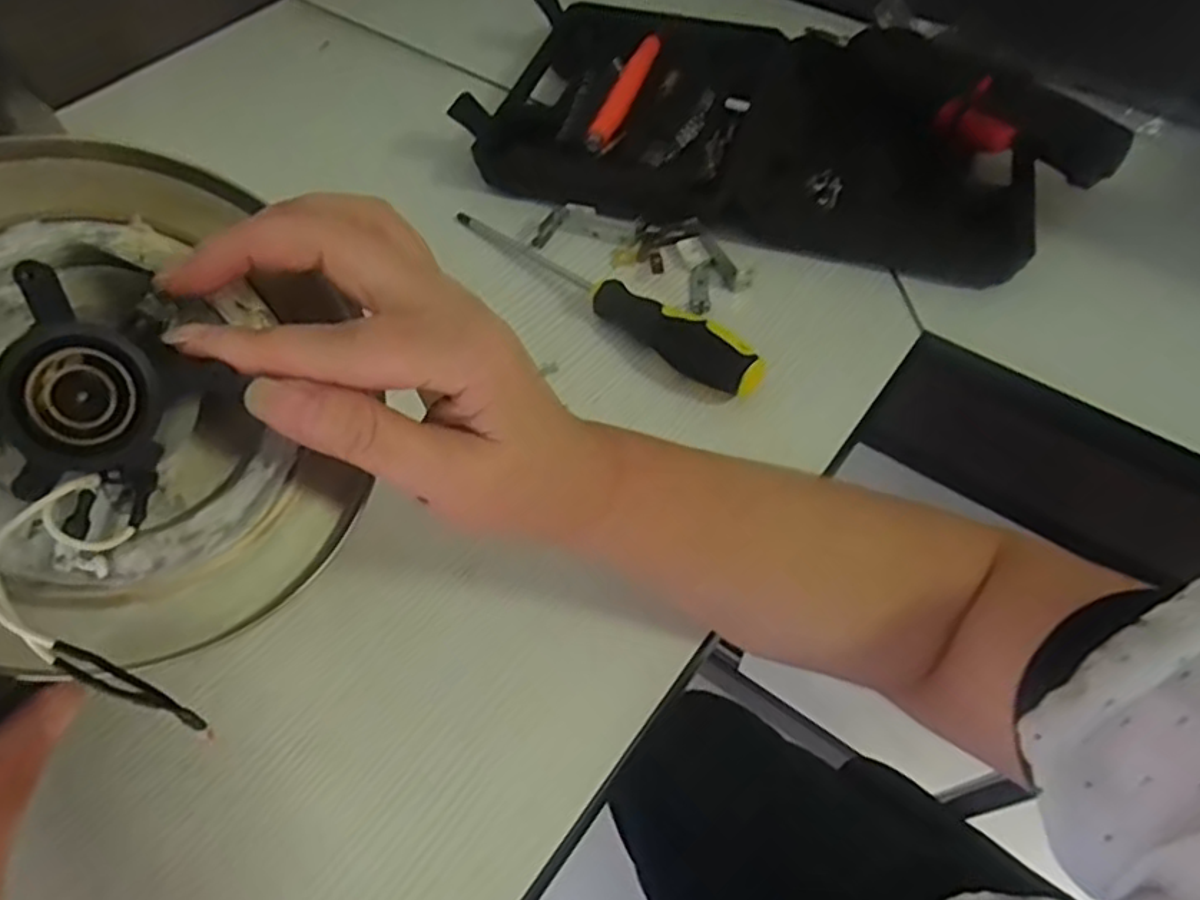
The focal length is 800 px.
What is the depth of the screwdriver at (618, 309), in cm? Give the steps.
Opposite edges: (461, 212), (756, 389)
True size across the line of sight: about 19.5 cm
Apparent size = sqrt((756 - 461)^2 + (389 - 212)^2) = 344 px
Distance = focal length * true size / apparent size = 800 * 19.5 / 344 = 45.3 cm
